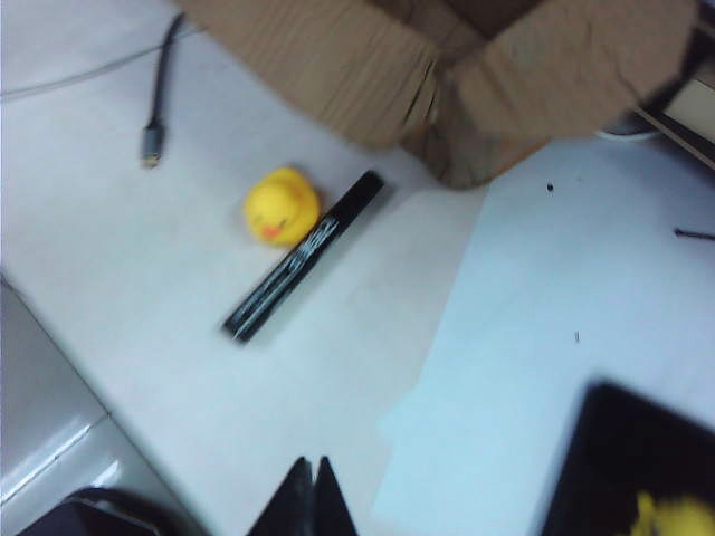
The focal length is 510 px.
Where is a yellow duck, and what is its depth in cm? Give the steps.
Location: (282, 207)
Edges: (255, 235), (308, 182)
Apparent size = sqrt((308 - 255)**2 + (235 - 182)**2) = 75 px
Real size ~ 4.6 cm
Distance from the camera = focal length * real size / apparent size = 510 * 4.6 / 75 = 31.3 cm
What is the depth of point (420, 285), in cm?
31.4
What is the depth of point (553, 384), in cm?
29.2
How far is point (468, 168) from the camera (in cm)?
30.6
